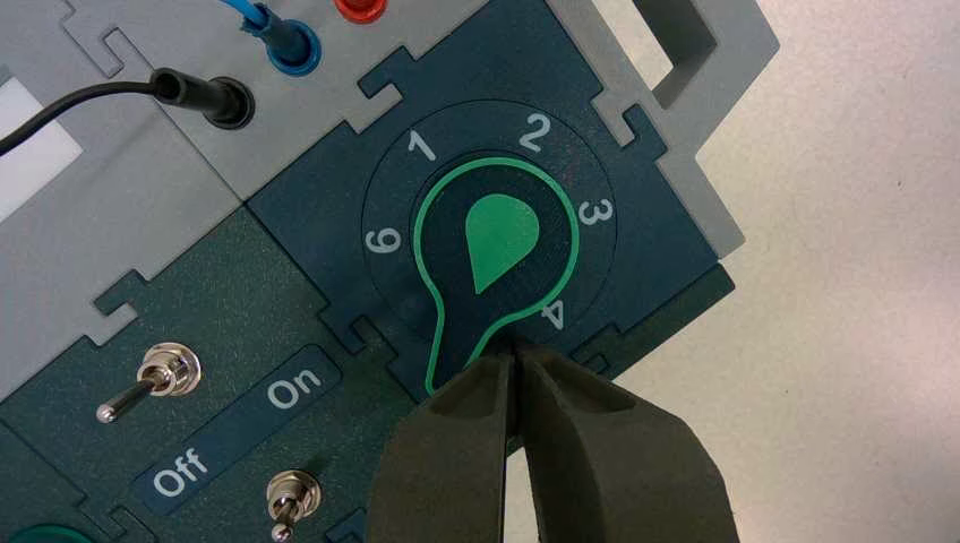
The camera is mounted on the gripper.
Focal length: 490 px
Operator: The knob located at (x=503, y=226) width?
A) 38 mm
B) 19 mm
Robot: B
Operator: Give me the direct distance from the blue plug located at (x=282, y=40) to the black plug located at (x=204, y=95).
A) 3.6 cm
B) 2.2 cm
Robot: B
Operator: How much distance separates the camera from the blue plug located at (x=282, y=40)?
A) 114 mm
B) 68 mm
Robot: A
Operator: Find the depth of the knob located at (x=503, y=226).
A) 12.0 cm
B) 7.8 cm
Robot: A
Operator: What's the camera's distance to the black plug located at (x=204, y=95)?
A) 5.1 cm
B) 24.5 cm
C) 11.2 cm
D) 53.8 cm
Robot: C
